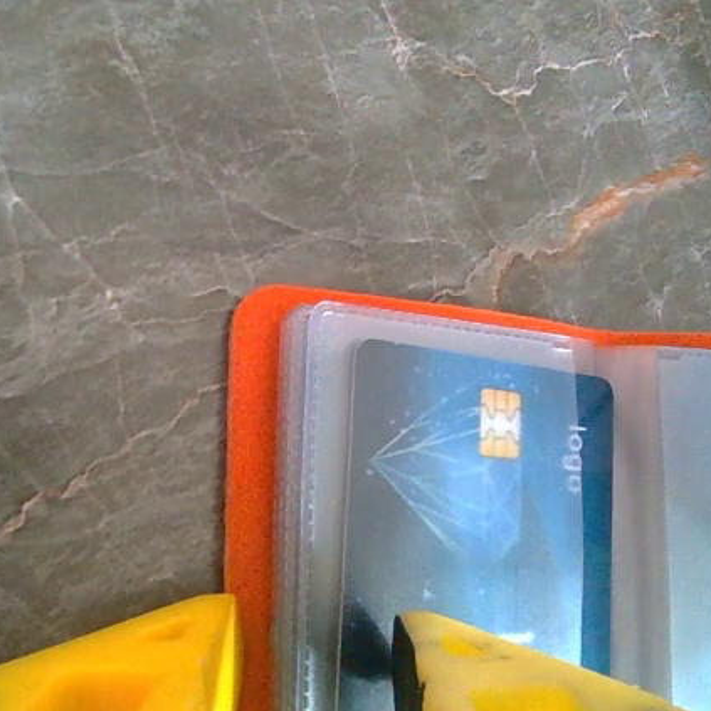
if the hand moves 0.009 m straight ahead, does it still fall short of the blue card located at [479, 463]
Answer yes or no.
Yes.
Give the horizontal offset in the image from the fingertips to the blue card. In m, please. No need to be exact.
Right: 0.03 m.
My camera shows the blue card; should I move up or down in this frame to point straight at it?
Up.
